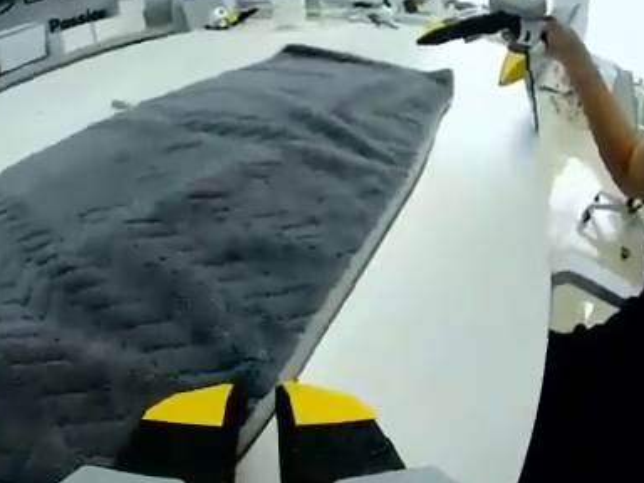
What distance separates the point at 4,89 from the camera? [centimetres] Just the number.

145

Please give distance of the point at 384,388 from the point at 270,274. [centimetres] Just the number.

8

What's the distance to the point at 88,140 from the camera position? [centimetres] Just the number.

29

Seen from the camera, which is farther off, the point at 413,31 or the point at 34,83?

point at 413,31

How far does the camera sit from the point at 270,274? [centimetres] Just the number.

17

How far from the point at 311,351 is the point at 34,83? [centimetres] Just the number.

102

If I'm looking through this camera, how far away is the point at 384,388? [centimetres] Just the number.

13

